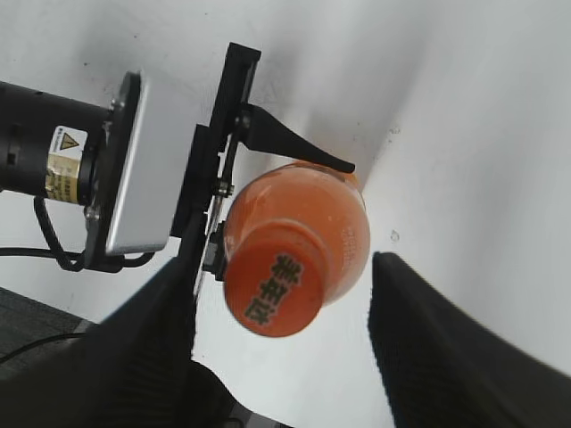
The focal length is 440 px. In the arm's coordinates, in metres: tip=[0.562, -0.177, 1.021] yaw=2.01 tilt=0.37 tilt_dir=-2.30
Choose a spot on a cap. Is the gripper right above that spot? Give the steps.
Cap: at (273, 290)
Going straight down, the gripper lands at: (283, 287)
Gap right in the image ≈ -0.004 m
Gap up in the image ≈ -0.001 m
Image right, in the arm's axes = (cos(yaw), sin(yaw)) = (cos(2.01), sin(2.01)) = (-0.425, 0.905)
Image up, in the arm's axes = (-sin(yaw), cos(yaw)) = (-0.905, -0.425)
Move = gap right * image right + gap up * image up = -0.004 * (-0.425, 0.905) + (-0.001) * (-0.905, -0.425) = (0.003, -0.003) m
Target = tip + move = (0.562, -0.177) + (0.003, -0.003) = (0.565, -0.180) m
Distance to move = sqrt(0.003^2 + (-0.003)^2) = 0.004 m
Lined up (within 0.02 m)? 0.004 < 0.02, so yes
